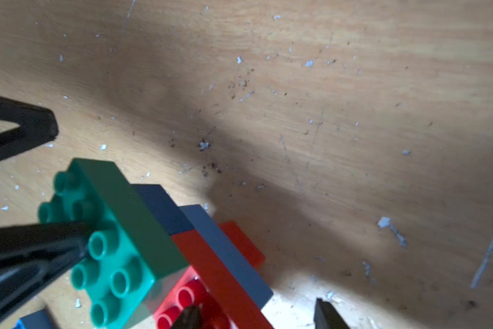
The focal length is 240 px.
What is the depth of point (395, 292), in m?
0.119
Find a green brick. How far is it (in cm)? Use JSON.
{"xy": [131, 271], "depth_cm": 8.2}
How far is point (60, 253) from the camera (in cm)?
8.6
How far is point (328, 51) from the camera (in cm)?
13.6
